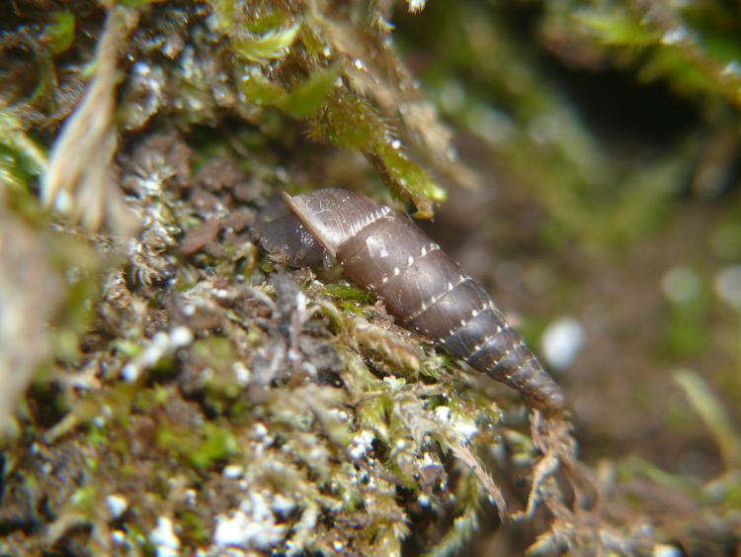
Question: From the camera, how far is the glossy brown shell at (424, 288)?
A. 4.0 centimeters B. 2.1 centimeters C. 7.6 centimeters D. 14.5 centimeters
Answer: B

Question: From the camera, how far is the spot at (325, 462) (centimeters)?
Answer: 1.8 centimeters

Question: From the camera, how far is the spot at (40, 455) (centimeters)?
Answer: 1.7 centimeters

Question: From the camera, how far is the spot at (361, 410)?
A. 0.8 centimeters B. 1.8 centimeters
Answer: B

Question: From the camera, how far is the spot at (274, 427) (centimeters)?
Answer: 1.8 centimeters

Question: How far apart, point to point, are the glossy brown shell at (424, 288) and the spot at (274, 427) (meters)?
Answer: 0.008 meters

